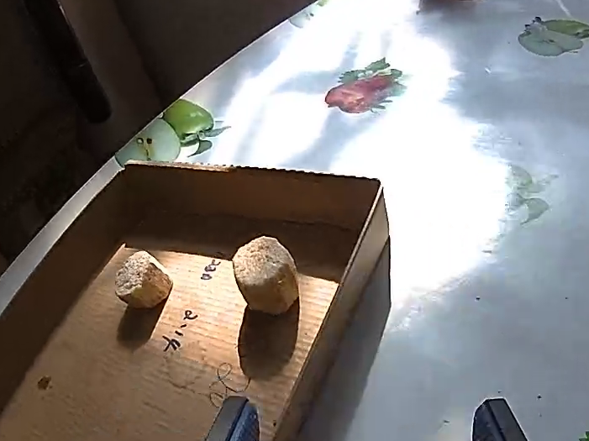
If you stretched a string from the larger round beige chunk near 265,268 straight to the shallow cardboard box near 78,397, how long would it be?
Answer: Around 5.4 in
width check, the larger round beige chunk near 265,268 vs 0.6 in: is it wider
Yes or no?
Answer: Yes
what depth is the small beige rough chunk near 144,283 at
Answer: Around 10.9 in
